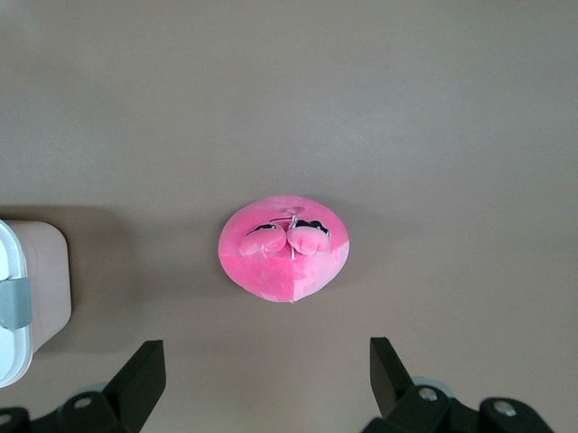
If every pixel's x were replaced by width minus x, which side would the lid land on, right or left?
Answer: Right.
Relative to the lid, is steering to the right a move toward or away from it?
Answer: Away from.
